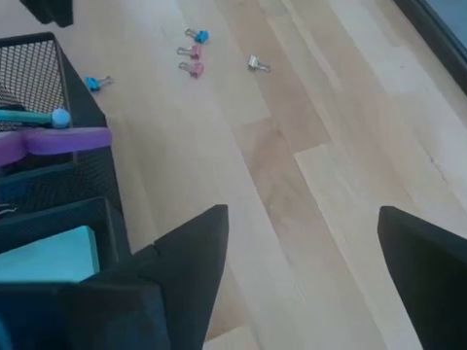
Tell me the sideways offset of the teal pen at pixel (13, 115) relative to the end effector.
left: 17.4cm
what depth is the teal pen at pixel (13, 115) at
19.5cm
